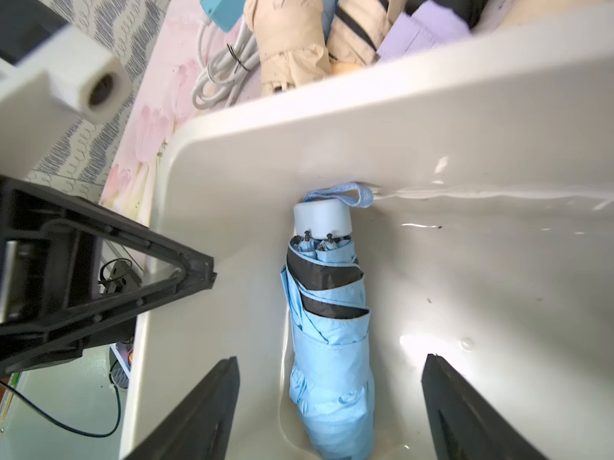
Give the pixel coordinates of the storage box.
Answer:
(482, 119)

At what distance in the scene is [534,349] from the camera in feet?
0.523

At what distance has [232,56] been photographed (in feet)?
1.073

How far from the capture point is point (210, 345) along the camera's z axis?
0.162 m

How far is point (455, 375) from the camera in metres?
0.077

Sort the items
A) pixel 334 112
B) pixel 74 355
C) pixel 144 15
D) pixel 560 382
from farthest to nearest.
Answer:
pixel 144 15, pixel 560 382, pixel 74 355, pixel 334 112

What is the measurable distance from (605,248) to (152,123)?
588mm

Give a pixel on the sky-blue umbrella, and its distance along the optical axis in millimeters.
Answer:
(330,339), 166 millimeters

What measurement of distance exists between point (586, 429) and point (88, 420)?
0.605m

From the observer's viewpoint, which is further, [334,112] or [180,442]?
[334,112]

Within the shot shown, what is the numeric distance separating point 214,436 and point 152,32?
68.2cm

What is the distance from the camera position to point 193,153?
0.138 m

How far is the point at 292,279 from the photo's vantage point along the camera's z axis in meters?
0.179

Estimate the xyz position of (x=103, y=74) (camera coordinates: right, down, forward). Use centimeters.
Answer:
(-9.9, -7.1, 13.3)

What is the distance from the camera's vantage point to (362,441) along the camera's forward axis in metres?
0.175

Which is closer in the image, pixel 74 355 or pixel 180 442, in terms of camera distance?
pixel 180 442

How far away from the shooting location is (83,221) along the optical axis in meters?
0.118

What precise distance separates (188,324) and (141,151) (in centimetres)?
43.3

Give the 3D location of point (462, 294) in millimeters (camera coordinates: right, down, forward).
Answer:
(117, 45, 185)
